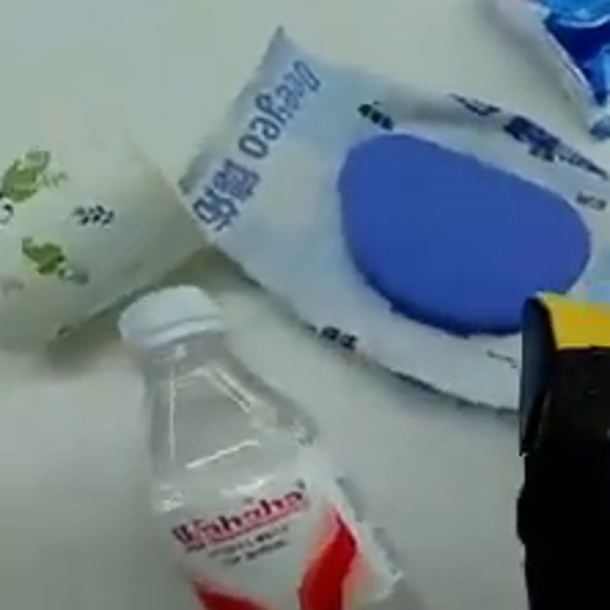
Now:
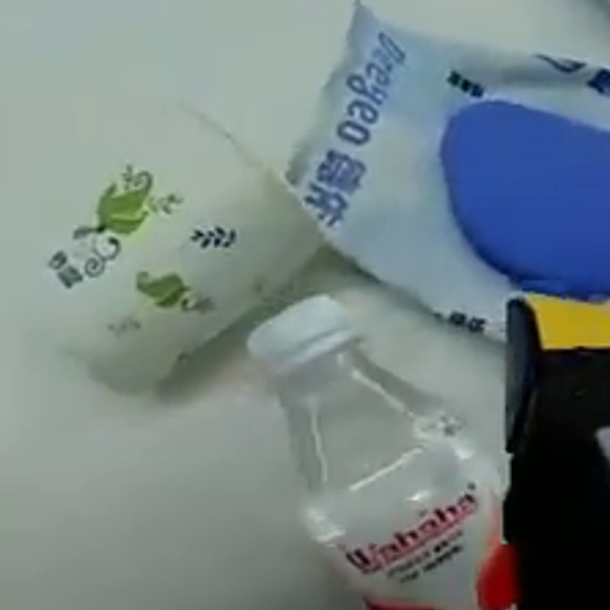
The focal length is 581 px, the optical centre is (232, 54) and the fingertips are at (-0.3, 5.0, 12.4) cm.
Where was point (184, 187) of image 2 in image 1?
[73, 167]
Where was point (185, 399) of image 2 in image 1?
[67, 372]
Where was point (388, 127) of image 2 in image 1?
[290, 146]
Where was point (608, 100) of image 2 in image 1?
[522, 145]
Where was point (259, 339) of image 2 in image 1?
[129, 317]
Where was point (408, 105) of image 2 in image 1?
[315, 129]
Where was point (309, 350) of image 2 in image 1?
[169, 332]
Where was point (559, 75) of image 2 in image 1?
[471, 116]
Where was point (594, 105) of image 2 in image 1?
[507, 149]
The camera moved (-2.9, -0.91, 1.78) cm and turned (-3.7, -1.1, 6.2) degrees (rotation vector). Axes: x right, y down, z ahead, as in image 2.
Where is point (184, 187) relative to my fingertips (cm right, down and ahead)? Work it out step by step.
Same point in image 1: (73, 167)
Lens distortion: small
Corrected for the turn = (73, 167) rotated by (3.7, 1.1, -6.2) degrees = (98, 144)
Disparity in x = 98 − 184 = -86 px
Pixels from centre = 98 − 232 = -134 px
Depth = (focal length × move right − pixels from centre × move ahead) ÷ disparity = (581 × (-2.9) − (-134) × 1.78) ÷ (-86) = (-1684.9 − (-238.52)) ÷ (-86) = -1446.38 ÷ (-86) = 16.8 cm
Right of the camera = (x − centre x) × depth ÷ focal length = (184 − 232) × 16.8 ÷ 581 = -1.4 cm
Down from the camera = (y − centre y) × depth ÷ focal length = (187 − 54) × 16.8 ÷ 581 = 3.8 cm
From the fingertips = (right, down, depth) − fingertips = (-1.4, 3.8, 16.8) − (-0.3, 5.0, 12.4) = (-1.1, -1.2, 4.4) cm
Between the fingers? no
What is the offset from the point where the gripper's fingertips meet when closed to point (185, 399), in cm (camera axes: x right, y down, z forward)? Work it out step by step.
Same point in image 1: (67, 372)
Lens distortion: too large to triangulate
Depth by eye ≈ 18.0 cm
Right of the camera ≈ -1.7 cm
Down from the camera ≈ 12.3 cm
From the fingertips = (right, down, depth) − fingertips = (-1.7, 12.3, 18.0) − (-0.3, 5.0, 12.4) = (-1.4, 7.3, 5.6) cm
Between the fingers? no
